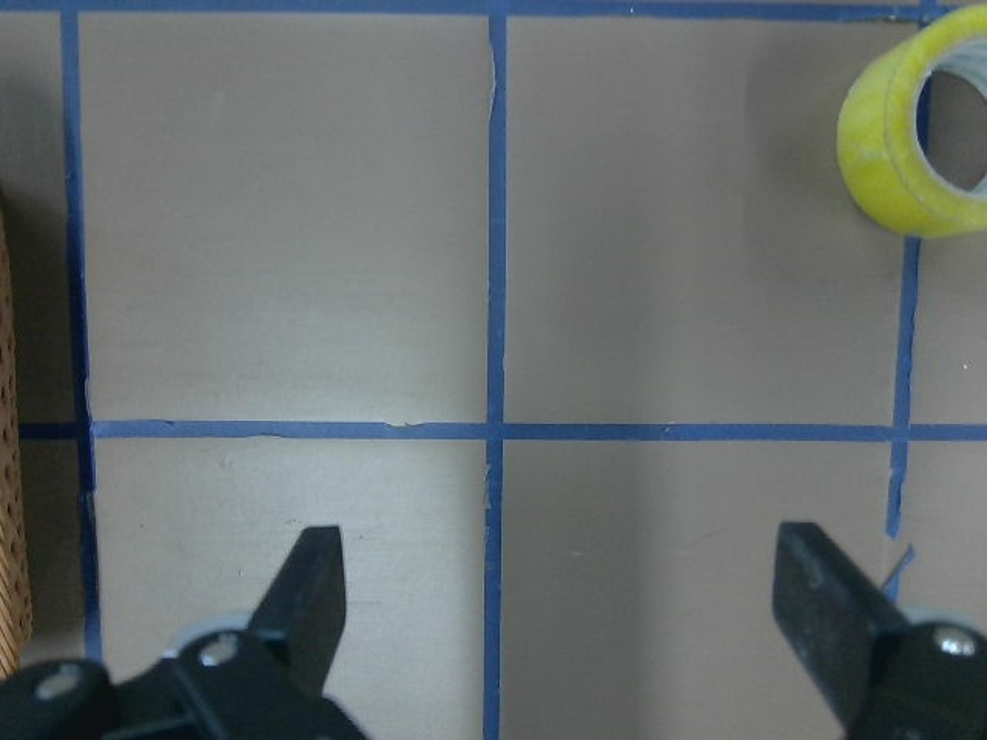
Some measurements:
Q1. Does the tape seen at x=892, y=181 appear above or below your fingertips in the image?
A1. above

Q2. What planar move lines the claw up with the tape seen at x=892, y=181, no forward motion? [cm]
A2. right by 18.1; up by 8.8

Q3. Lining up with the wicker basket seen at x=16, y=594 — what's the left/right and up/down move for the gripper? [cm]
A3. left by 28.0; down by 12.9

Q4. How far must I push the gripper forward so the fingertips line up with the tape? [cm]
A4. 23.7

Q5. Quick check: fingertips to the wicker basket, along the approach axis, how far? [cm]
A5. 20.0

